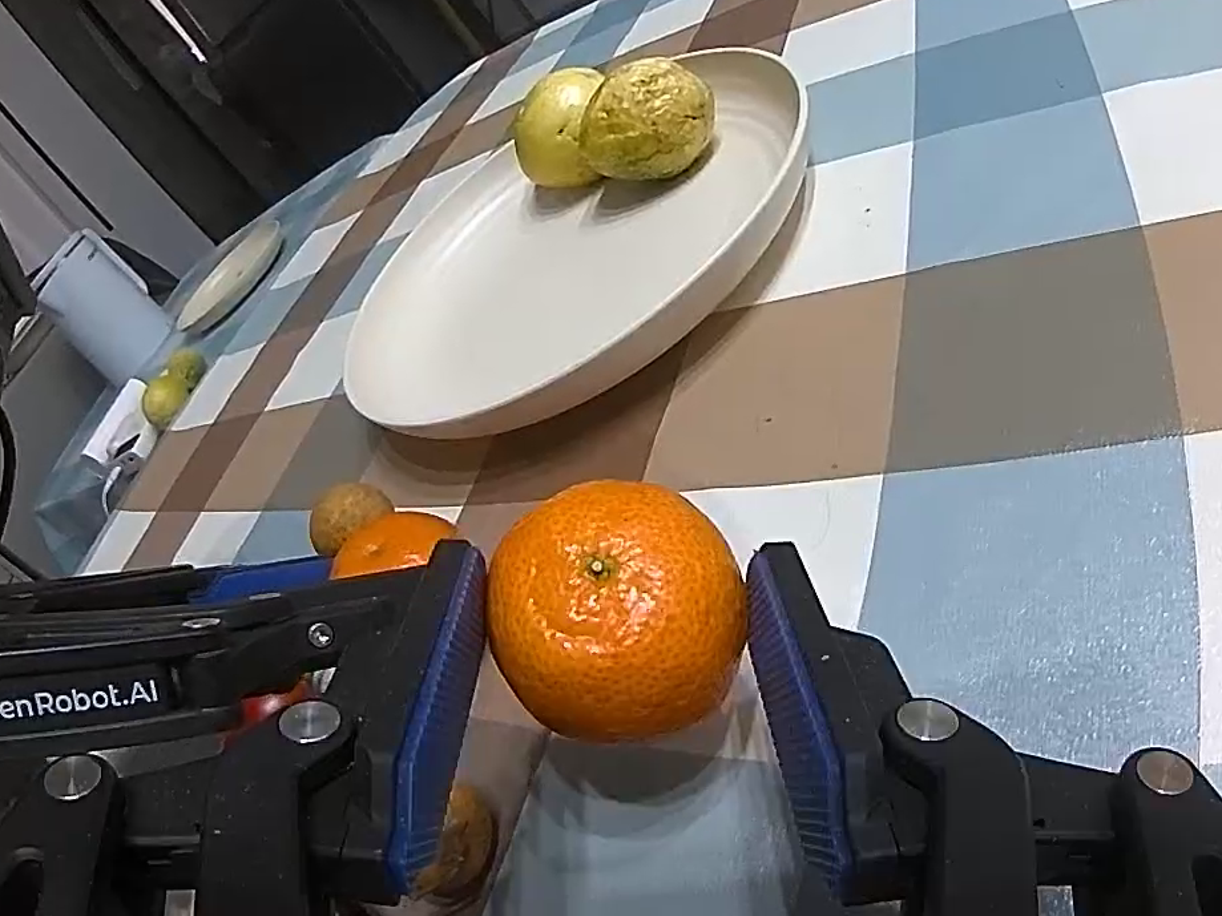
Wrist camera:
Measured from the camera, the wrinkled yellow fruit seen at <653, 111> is 287 millimeters away.
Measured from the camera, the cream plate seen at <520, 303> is 318 millimeters away.
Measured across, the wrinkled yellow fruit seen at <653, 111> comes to 48 millimeters.
